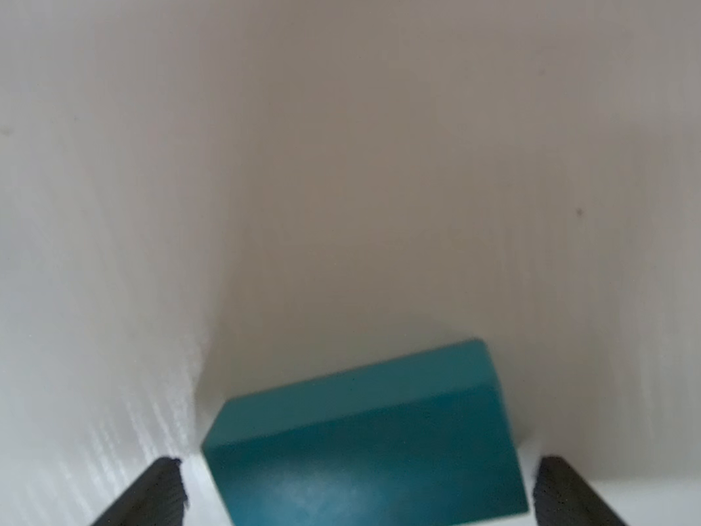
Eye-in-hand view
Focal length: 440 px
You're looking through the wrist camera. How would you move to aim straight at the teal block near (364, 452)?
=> Right by 0.2 cm, up by 1.6 cm.
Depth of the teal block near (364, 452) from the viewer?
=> 8.5 cm.
